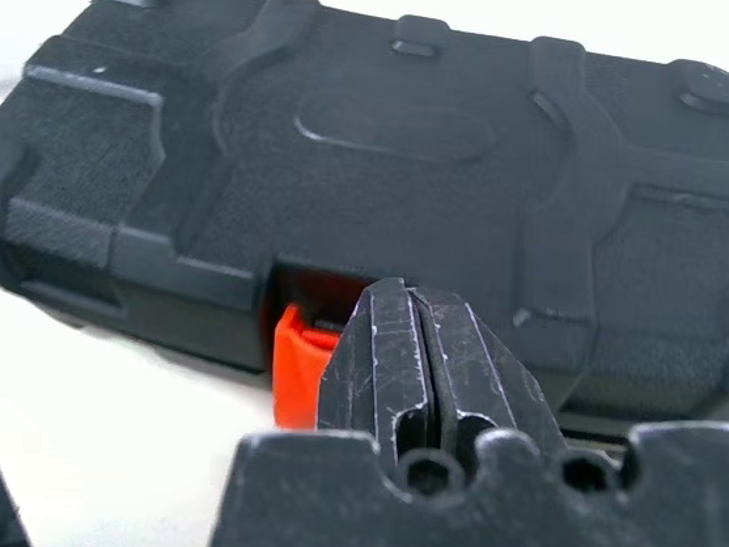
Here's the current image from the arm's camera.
> Which of the orange latch near [302, 356] and point [168, 32] is the camera farther from?
point [168, 32]
> distance point [467, 230] and point [168, 32]
I need it in cm.
12.3 centimetres
> How far away from the viewer does point [280, 20] sit, in cm?
18.3 centimetres
> Give me the difference in range between point [200, 393] and point [433, 200], the first being farther. I need it in cm.
2.7 centimetres
> Depth of point [199, 41] from the viewer, in cm?
17.4 centimetres
> How much distance separates the camera from point [467, 230], in cm?
13.5 centimetres
> Give me the depth of point [449, 196]. I need it in cm.
14.1 centimetres
> Not the pixel distance, the real one: how far is point [433, 200] from the orange latch near [302, 356], in cm?
5.6 centimetres
